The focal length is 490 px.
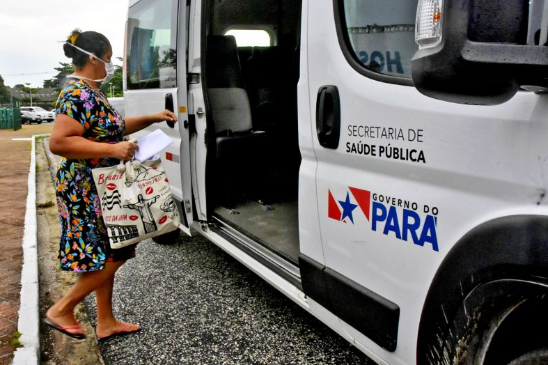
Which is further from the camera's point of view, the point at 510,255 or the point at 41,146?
the point at 41,146

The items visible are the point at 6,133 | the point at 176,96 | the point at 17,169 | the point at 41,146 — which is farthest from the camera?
the point at 6,133

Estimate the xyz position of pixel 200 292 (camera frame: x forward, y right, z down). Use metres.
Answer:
(3.55, -0.54, 0.80)

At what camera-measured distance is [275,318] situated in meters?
3.11

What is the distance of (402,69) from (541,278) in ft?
2.80

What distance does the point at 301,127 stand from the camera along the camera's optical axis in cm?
227

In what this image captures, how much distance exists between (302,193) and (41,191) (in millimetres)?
6554

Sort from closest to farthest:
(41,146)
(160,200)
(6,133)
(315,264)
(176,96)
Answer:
1. (315,264)
2. (160,200)
3. (176,96)
4. (41,146)
5. (6,133)

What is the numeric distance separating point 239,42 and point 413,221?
3.53 metres

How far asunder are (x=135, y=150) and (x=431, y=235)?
5.54 feet

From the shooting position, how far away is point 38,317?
3110 mm

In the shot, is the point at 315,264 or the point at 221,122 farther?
the point at 221,122

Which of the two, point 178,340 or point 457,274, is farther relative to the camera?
point 178,340

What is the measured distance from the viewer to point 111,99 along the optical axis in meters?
6.08

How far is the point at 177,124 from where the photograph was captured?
3.70 metres

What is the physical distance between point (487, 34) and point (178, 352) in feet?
7.81

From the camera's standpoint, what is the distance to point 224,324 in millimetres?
3063

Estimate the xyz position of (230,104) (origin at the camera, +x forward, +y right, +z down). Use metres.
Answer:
(4.10, -0.36, -0.65)

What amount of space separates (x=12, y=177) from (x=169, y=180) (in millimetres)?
6282

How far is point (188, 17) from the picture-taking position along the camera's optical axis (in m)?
3.49

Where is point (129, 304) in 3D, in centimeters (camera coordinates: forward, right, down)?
(343, -102, 86)

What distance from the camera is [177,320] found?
3.14 metres

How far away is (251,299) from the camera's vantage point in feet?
11.1
